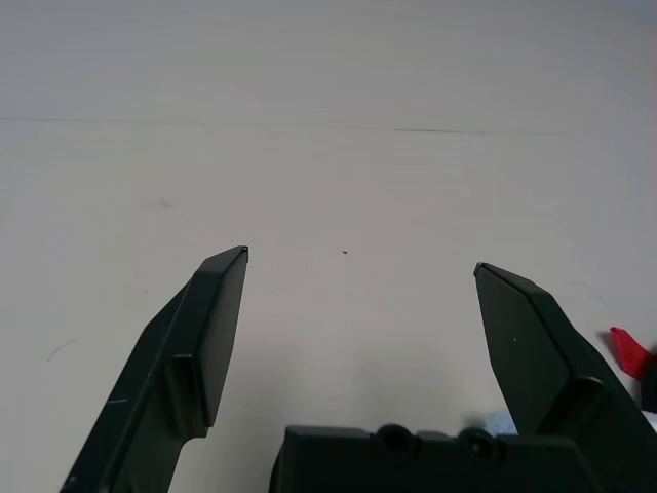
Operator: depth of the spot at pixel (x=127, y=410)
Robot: 6.7 cm
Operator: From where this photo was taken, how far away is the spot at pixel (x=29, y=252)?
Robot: 23.9 cm
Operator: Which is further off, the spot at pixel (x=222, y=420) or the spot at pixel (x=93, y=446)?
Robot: the spot at pixel (x=222, y=420)
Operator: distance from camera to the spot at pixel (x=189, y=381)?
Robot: 8.0 cm
